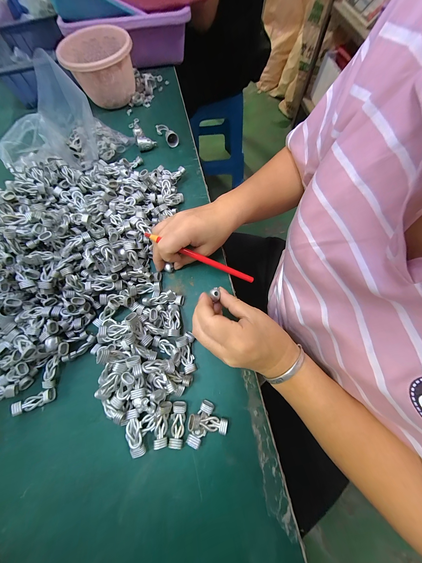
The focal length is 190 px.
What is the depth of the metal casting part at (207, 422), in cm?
20.8
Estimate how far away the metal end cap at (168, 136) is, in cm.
38.5
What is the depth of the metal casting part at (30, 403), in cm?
22.6
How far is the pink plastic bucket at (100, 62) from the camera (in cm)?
40.0
